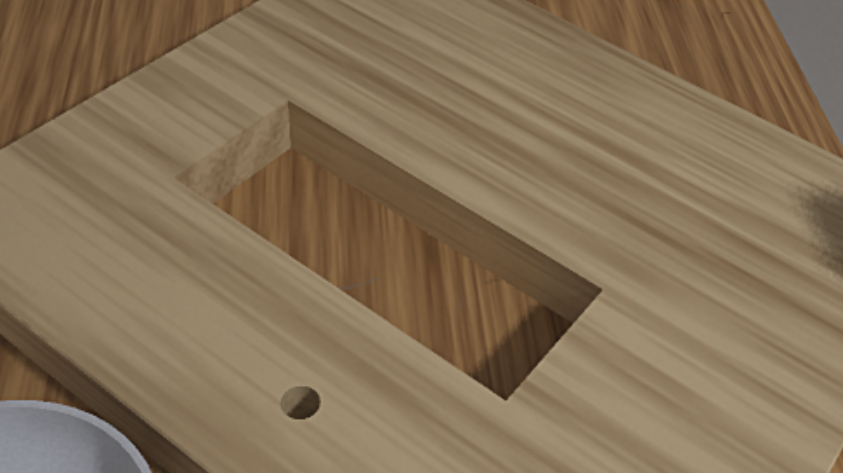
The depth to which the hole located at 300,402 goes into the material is 0.8cm.
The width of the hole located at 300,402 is 0.8cm.
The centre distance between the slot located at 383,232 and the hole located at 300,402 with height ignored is 4.9cm.
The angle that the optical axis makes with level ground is 47°.
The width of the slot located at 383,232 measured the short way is 3.9cm.
